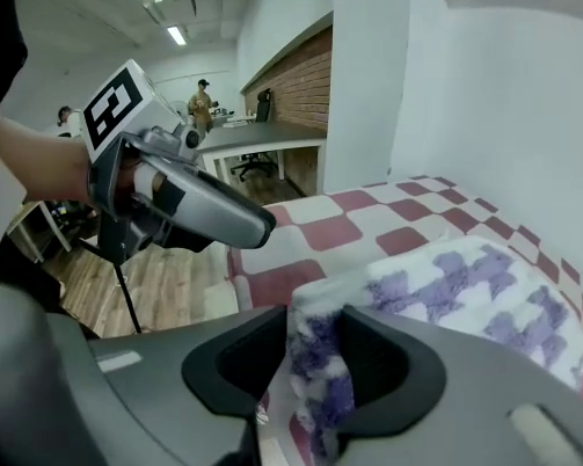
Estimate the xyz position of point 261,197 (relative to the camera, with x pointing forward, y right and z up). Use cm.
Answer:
(203.3, -36.0, 41.5)

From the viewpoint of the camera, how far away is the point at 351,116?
21.07 inches

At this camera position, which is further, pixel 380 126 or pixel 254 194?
pixel 254 194

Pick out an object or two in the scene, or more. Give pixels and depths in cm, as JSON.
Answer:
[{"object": "desk", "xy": [252, 139], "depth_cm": 98.6}]

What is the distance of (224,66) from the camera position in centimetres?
304.8

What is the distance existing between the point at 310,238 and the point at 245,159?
299.9cm

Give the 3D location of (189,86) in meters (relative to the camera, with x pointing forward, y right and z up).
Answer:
(3.271, -2.686, 3.596)

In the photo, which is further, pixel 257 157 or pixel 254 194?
pixel 257 157

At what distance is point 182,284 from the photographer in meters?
1.215

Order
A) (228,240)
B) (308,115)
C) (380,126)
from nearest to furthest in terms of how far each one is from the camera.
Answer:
(228,240) → (380,126) → (308,115)

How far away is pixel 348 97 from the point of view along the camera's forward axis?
1.687ft

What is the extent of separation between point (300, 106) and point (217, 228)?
165.4 cm

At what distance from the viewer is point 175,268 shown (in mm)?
1338

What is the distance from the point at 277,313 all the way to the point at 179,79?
18.374ft

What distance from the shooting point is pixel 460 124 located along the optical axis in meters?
0.312

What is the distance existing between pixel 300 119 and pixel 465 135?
1406mm

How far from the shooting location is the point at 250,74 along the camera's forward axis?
2.195 metres

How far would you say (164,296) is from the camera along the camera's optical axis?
1141 mm
